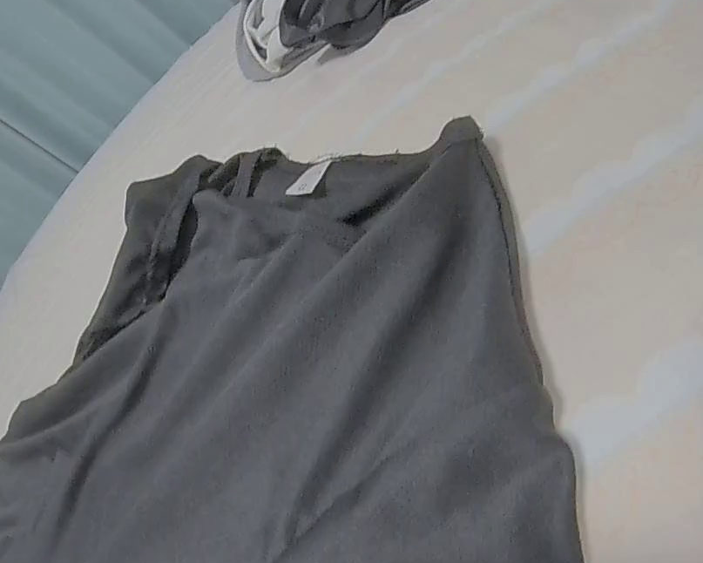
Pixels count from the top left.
how far between the surface at x=206, y=180 and the surface at x=207, y=539
Answer in millimeters.
251
how far between the surface at x=345, y=205 and the surface at x=511, y=366
Answer in millimeters.
127
how far between the surface at x=120, y=84 and the surface at x=227, y=556
Answer in millimeters.
1677
When you look at this picture and think about how far things are from the camera, which would you say is nearer, the surface at x=206, y=180 or the surface at x=120, y=84?
surface at x=206, y=180
Tell me the distance from the camera to the surface at x=345, y=205. Answer in millimeters.
229
